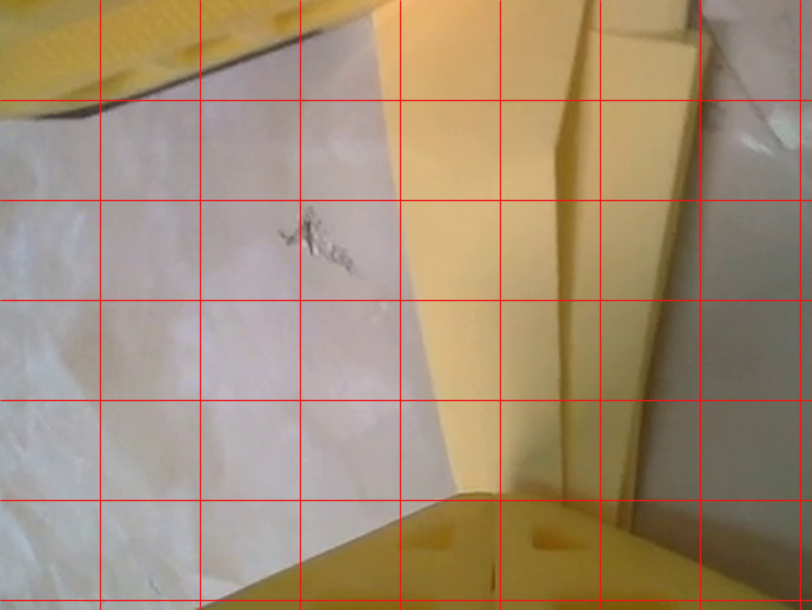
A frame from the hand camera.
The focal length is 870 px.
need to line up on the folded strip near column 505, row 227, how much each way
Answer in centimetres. 0.1 centimeters to the right and 3.1 centimeters up.
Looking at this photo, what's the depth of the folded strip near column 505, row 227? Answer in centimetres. About 9.2 centimeters.
